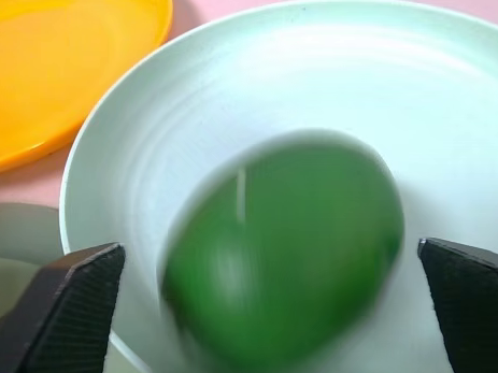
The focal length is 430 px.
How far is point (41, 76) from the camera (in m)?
0.24
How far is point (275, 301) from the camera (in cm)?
9.7
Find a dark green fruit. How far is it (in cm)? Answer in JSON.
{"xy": [284, 256], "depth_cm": 9.9}
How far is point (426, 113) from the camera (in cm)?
17.9
